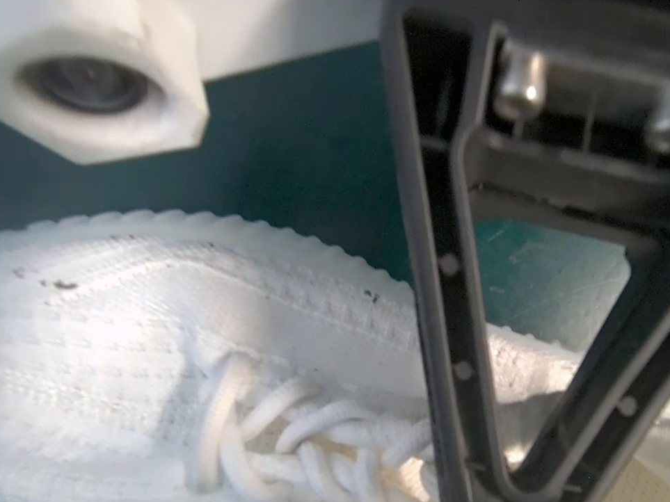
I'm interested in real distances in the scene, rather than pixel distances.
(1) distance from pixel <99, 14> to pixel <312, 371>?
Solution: About 7.7 cm.
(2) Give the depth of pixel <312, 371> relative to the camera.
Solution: About 12.3 cm.
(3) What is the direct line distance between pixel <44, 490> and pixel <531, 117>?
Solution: About 13.4 cm.
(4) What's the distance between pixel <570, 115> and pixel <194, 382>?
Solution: About 10.7 cm.
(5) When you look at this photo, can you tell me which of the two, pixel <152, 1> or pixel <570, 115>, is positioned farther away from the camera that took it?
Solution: Pixel <152, 1>.
